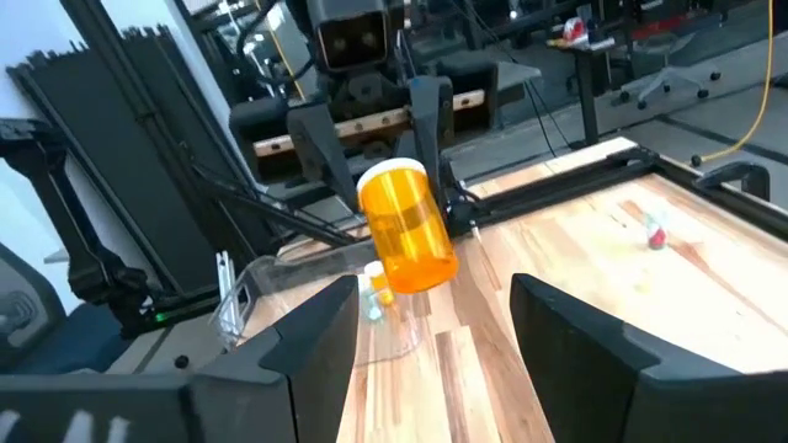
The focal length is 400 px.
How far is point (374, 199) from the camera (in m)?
0.21
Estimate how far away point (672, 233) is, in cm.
51.8
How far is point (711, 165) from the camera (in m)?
2.19
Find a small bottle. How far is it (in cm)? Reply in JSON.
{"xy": [384, 300], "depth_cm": 57.1}
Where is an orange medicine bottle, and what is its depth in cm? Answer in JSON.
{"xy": [411, 240], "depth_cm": 19.8}
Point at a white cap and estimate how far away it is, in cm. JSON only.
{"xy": [371, 270], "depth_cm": 56.8}
